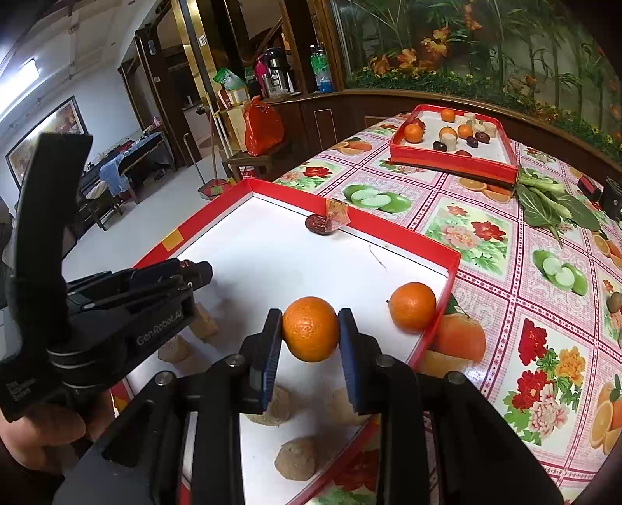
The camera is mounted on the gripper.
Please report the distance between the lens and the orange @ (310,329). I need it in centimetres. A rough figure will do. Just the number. 10
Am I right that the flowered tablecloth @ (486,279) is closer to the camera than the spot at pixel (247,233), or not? yes
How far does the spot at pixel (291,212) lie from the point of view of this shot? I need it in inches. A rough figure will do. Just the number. 11
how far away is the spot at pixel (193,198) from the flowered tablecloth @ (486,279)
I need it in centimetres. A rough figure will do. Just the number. 254
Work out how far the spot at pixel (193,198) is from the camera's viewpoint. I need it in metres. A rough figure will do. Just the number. 2.24
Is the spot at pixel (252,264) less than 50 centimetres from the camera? yes
